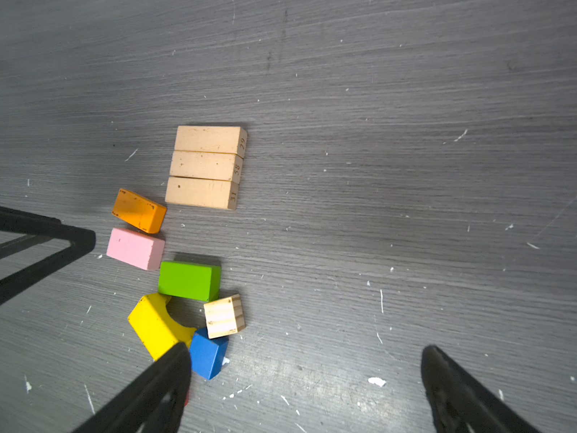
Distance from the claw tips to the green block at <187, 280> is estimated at 6.9 inches.
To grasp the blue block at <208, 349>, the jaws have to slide left.
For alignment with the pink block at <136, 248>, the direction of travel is left.
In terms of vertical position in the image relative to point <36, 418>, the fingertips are further up.
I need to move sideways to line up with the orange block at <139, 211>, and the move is 6.8 inches to the left.
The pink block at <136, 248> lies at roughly 9.9 inches from the camera.
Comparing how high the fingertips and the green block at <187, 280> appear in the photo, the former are lower.
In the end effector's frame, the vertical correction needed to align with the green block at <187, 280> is 2.5 inches down.
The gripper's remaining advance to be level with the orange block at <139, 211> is 6.8 inches.
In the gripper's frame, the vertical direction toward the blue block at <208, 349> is down.
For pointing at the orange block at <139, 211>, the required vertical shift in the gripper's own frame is down.
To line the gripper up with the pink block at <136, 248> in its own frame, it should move 6.8 inches to the left and 2.0 inches down.
